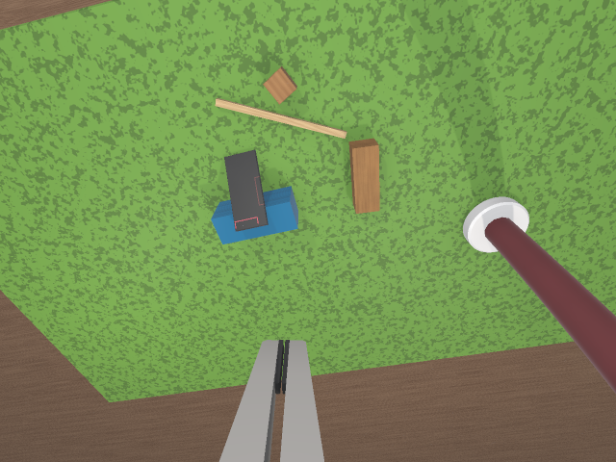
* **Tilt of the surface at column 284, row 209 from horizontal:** 1°
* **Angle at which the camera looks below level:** 58°
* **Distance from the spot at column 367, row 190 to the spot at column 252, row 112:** 7.1 in
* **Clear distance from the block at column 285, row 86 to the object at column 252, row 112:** 0.6 in
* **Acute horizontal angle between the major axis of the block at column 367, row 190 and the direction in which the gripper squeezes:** 82°
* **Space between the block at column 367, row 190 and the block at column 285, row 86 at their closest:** 3.8 in
